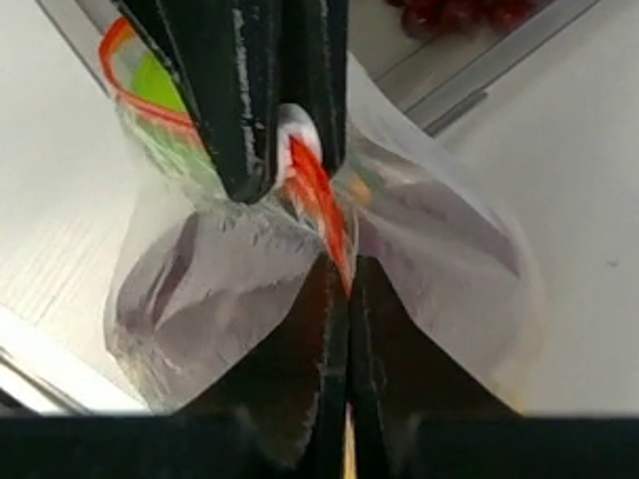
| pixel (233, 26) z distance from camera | 13.6 cm. |
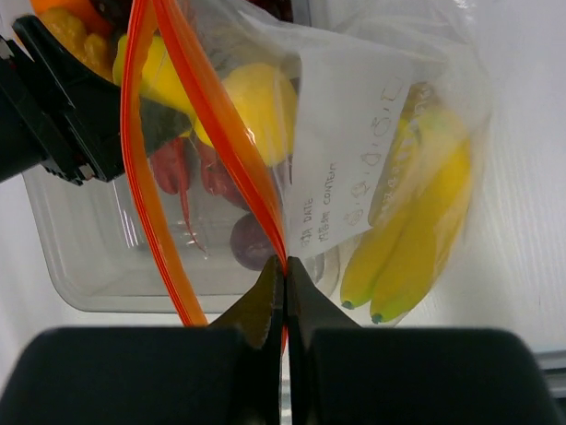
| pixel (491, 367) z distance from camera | 3.2 cm. |
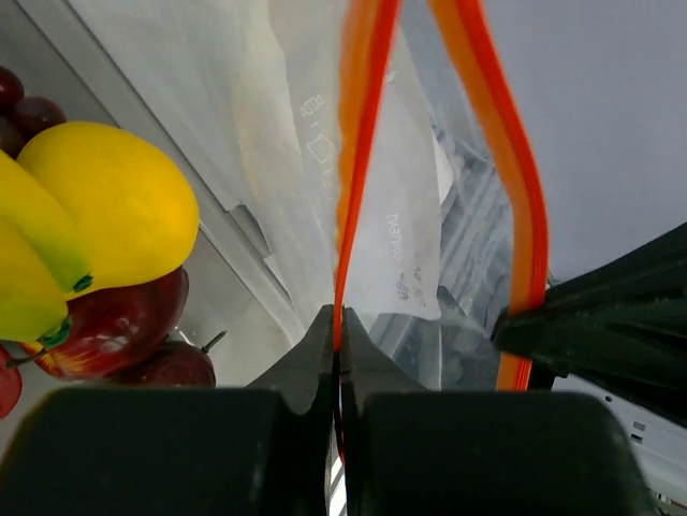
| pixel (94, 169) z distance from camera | 15.8 cm. |
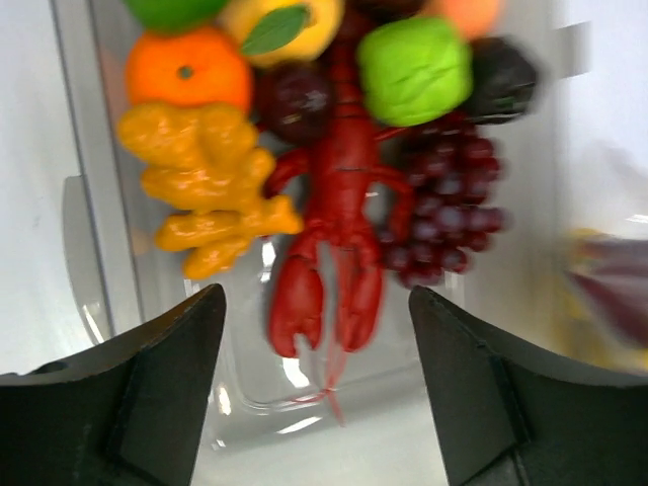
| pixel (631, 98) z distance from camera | 42.9 cm. |
